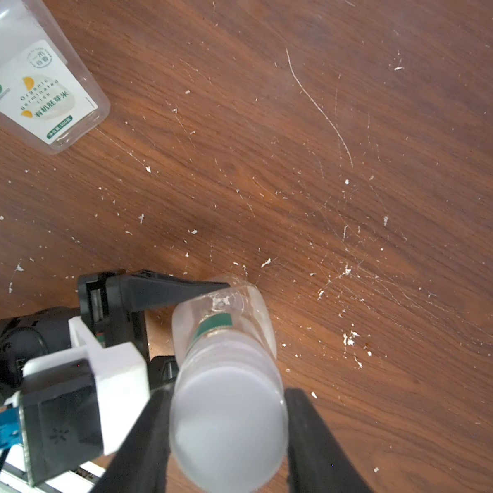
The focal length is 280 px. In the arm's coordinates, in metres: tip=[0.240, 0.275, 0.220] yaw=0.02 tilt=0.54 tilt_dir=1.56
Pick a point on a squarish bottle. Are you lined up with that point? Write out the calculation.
Squarish bottle: at (228, 414)
Spot straight below the gripper: (218, 405)
Offset right in the image ≈ 0.002 m
Offset up in the image ≈ 0.003 m
Image right, in the arm's axes = (cos(yaw), sin(yaw)) = (cos(0.02), sin(0.02)) = (1.000, 0.020)
Image up, in the arm's axes = (-sin(yaw), cos(yaw)) = (-0.020, 1.000)
Move = offset right · image right + offset up · image up = 0.002 · (1.000, 0.020) + 0.003 · (-0.020, 1.000) = (0.002, 0.003) m
Goal = tip + move = (0.240, 0.275) + (0.002, 0.003) = (0.242, 0.278) m
Distance to move = √(0.002² + 0.003²) = 0.004 m
Lined up (within 0.02 m)? 0.004 < 0.02, so yes
